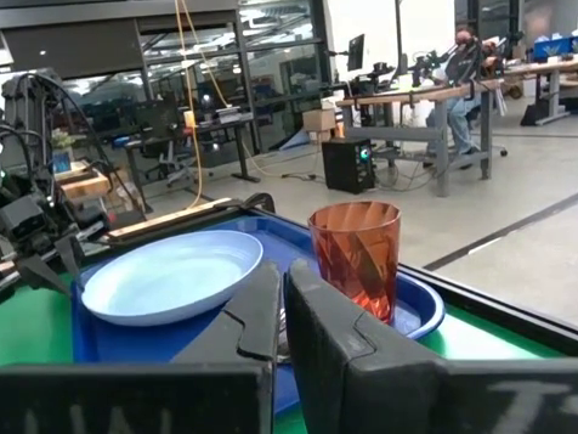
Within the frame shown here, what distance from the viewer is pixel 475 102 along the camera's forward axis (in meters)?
3.503

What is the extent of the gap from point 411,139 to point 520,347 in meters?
3.334

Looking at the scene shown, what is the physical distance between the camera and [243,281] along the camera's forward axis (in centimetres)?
48.4

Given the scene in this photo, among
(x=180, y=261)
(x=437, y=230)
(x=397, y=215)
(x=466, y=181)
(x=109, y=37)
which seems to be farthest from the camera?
(x=109, y=37)

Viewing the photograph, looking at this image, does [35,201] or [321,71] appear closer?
[35,201]

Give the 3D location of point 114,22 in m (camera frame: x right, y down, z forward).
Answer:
(-2.043, -2.282, 4.445)

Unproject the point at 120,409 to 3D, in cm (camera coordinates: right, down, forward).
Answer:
(-1.5, 1.7, 3.4)

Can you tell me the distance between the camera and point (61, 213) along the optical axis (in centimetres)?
54.1

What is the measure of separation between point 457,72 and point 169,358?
11.569ft

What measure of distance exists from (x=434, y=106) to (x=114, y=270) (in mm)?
3229

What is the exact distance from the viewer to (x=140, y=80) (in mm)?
4628

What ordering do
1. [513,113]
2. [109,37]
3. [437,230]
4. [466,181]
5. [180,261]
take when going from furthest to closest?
1. [513,113]
2. [109,37]
3. [466,181]
4. [437,230]
5. [180,261]

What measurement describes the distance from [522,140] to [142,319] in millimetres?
5102

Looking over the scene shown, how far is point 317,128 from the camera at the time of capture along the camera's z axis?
582.5cm

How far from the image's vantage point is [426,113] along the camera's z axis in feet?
11.682

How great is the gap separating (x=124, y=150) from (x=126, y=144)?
0.168m

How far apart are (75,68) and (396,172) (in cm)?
374.8

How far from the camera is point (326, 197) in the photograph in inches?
147.05

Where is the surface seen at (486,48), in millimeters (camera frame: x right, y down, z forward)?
(1588, -1368, 3353)

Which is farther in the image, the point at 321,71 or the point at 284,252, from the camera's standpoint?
the point at 321,71

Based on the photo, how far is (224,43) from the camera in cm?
498.3

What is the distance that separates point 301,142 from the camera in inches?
230.99

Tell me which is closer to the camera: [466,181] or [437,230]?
[437,230]
